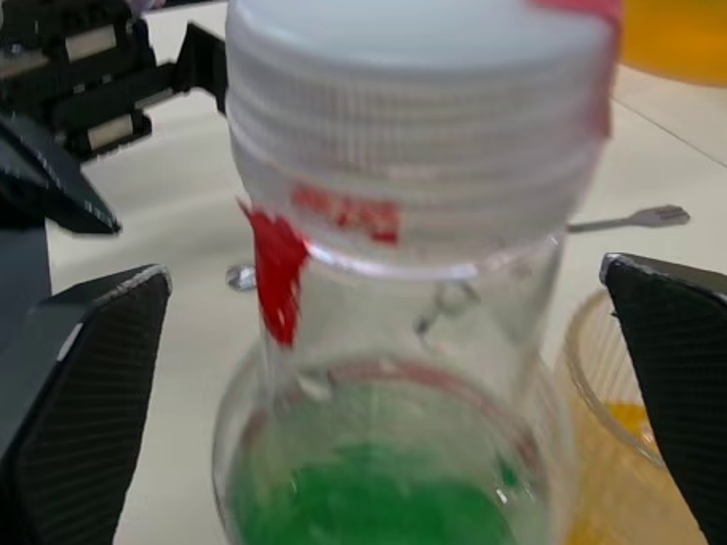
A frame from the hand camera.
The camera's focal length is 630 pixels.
viewer distance to the spot at [133, 435] = 8.3 cm.
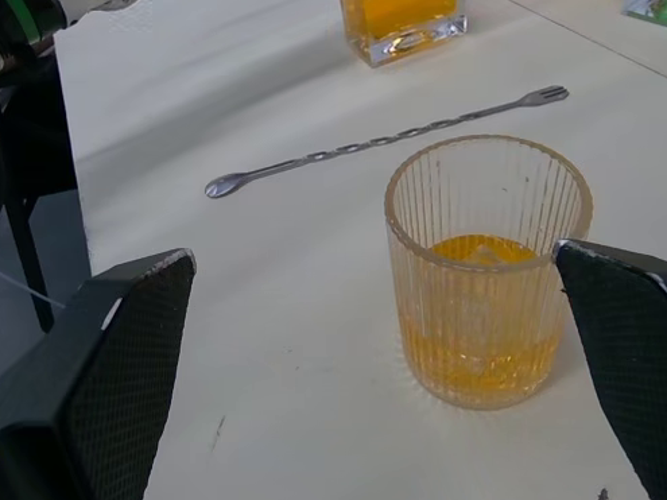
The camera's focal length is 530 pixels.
viewer distance to the spot at [651, 360] = 7.6 cm.
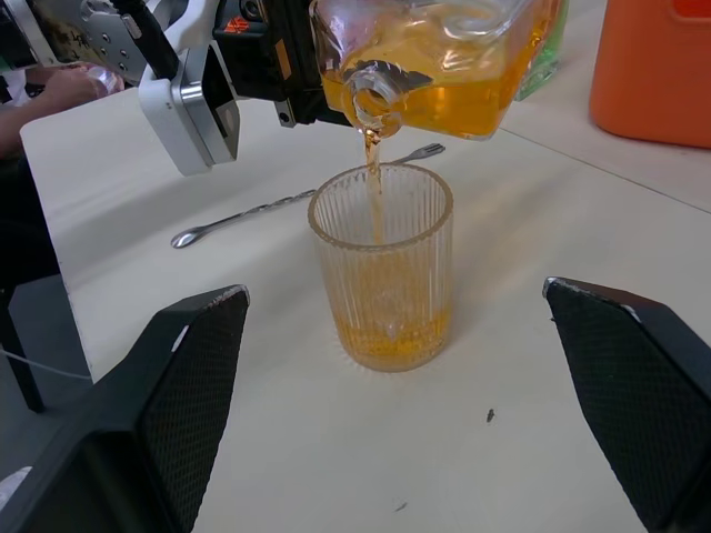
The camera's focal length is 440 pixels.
viewer distance to the spot at [639, 150] = 36.1 cm.
